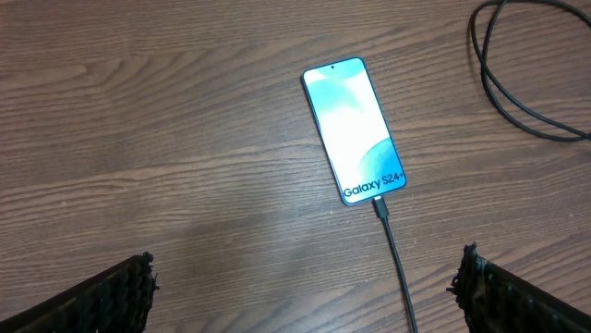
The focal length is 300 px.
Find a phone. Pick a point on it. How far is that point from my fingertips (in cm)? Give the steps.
Where the fingertips would meet: at (293, 273), depth ~ 9.5 cm
Phone: at (357, 140), depth ~ 33.0 cm
Ahead = object depth - fingertip depth = 33.0 - 9.5 = 23.5 cm
Right of the fingertips ~ 6.9 cm
Down from the fingertips ~ -6.3 cm
Distance = sqrt(ahead**2 + right**2 + down**2) = sqrt(23.5**2 + 6.9**2 + (-6.3)**2) = 25.3 cm
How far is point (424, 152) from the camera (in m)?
0.34
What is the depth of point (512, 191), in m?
0.35
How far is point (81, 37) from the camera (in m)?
0.33
